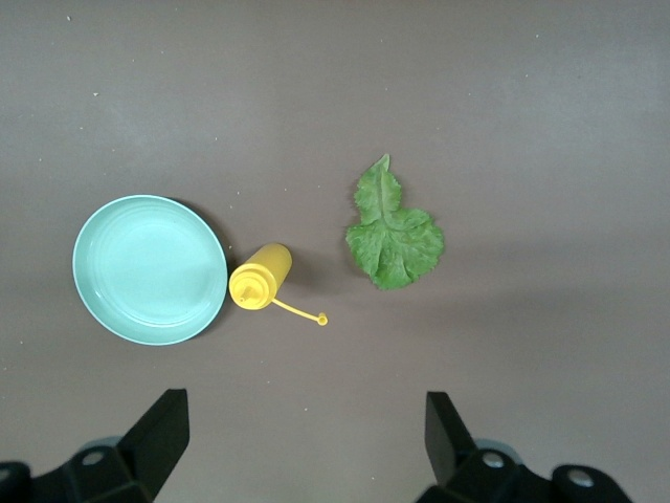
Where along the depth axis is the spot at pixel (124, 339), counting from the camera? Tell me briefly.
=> 22.1 inches or so.
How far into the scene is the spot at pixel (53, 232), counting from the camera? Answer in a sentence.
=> That's 20.9 inches.
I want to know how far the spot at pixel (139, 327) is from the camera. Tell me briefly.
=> Looks like 21.4 inches.
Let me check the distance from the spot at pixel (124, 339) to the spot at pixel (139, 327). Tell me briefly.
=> About 1.6 inches.
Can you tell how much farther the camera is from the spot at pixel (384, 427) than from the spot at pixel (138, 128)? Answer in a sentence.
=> The spot at pixel (384, 427) is 3.3 inches farther back.
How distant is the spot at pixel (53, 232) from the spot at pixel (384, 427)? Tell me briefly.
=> Approximately 20.8 inches.
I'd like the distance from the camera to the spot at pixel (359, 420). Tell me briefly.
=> Looks like 23.1 inches.
